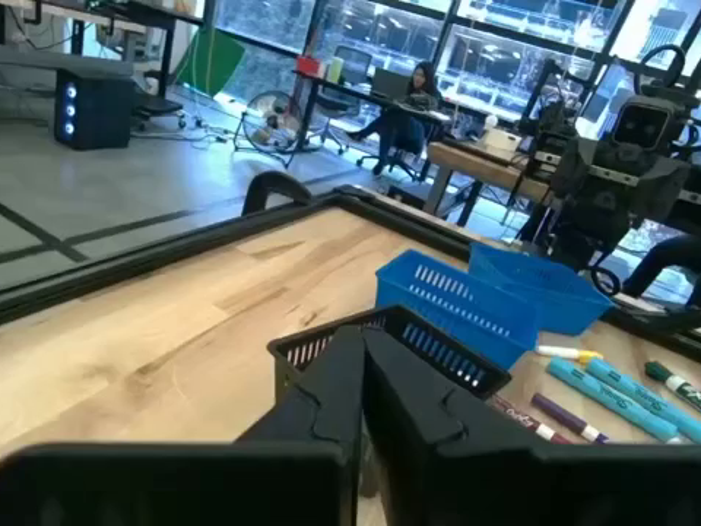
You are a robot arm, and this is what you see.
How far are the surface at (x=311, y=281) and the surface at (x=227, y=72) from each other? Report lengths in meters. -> Best guess: 4.713m.
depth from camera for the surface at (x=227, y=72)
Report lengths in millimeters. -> Estimated at 4661mm.
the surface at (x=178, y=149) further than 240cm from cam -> yep
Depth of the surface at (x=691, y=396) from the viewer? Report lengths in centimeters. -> 53.0cm.
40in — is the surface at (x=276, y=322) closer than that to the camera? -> yep
